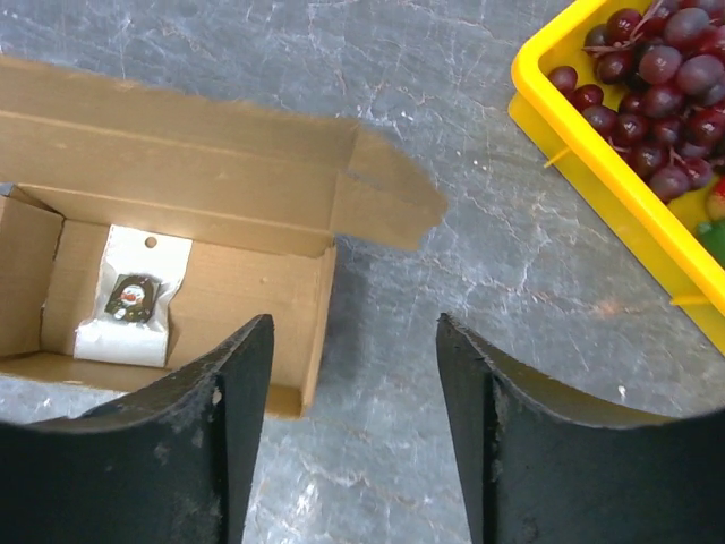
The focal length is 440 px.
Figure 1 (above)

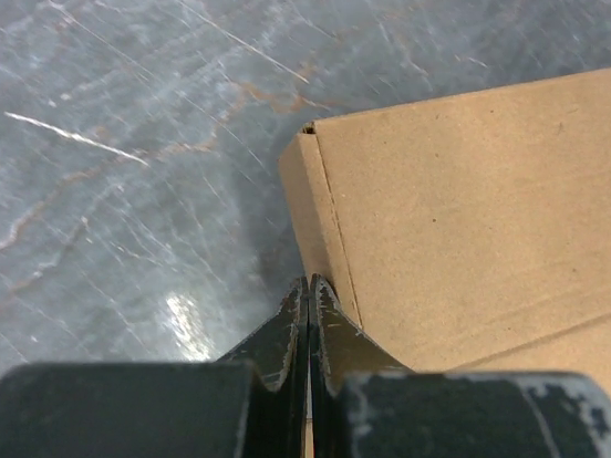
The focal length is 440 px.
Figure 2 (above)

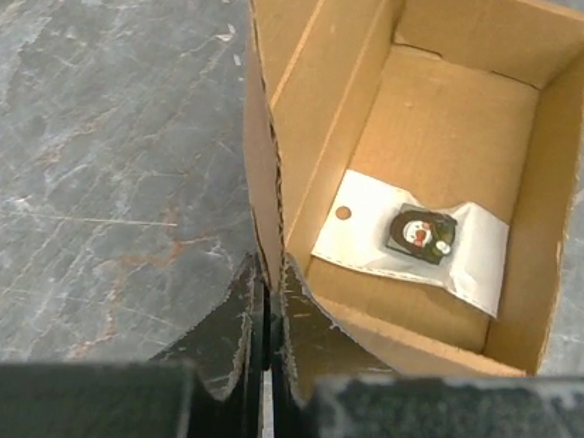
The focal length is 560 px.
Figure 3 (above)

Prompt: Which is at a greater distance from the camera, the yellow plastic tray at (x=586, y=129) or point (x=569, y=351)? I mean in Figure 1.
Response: Point (x=569, y=351).

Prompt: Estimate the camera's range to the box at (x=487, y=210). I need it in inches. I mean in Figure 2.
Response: Around 5.9 in.

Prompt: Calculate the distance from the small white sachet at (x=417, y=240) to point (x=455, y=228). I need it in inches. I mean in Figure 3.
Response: It comes to 0.8 in.

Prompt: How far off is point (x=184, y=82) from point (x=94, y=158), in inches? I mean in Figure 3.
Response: Approximately 2.5 in.

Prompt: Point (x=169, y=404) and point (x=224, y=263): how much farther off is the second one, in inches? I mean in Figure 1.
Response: by 8.6 in

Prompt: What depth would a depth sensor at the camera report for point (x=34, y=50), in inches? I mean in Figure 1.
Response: Estimated at 12.0 in.

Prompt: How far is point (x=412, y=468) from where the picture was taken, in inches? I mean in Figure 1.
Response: About 11.4 in from the camera.

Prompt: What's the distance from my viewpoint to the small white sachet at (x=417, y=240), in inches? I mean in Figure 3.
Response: Approximately 10.2 in.

